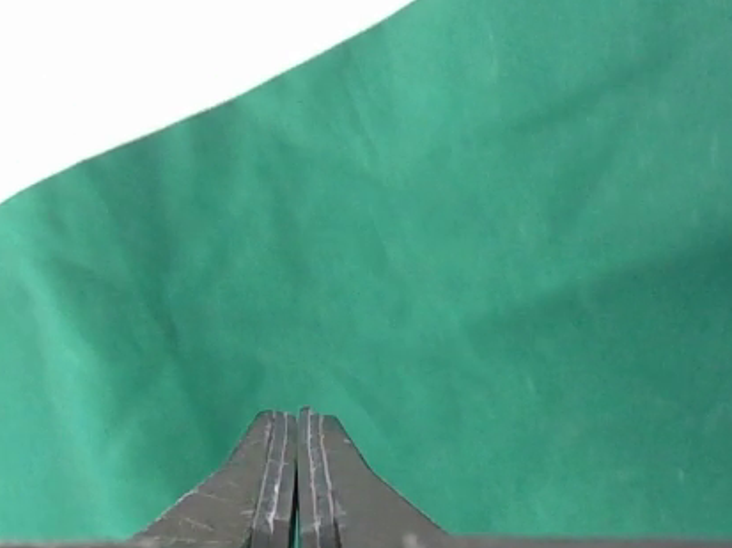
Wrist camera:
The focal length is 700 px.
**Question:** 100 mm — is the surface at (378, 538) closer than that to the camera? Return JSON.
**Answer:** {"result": true}

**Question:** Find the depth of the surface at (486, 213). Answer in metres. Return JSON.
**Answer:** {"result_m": 0.215}

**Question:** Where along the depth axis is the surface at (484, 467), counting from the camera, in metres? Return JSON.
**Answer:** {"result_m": 0.223}

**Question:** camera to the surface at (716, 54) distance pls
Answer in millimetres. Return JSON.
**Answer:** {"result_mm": 188}

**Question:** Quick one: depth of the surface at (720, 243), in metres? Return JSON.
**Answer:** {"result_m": 0.192}

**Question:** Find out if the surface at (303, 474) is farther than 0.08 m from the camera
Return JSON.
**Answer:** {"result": true}

